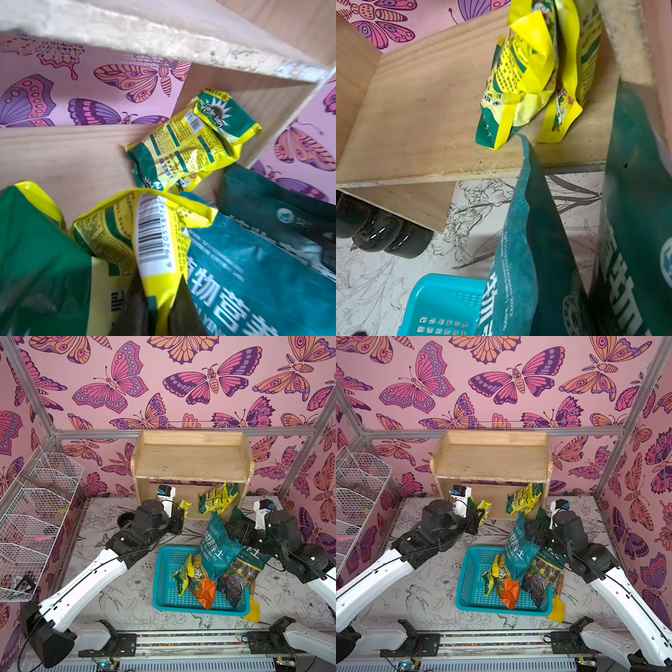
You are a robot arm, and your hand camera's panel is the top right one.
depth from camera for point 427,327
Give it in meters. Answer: 0.396 meters
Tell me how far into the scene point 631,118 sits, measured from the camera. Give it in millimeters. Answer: 141 millimeters
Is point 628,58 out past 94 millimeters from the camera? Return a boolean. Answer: True
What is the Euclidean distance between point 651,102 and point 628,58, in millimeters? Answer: 28 millimeters
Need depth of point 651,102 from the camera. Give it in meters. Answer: 0.142 meters
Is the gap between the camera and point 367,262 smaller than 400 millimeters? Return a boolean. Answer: False
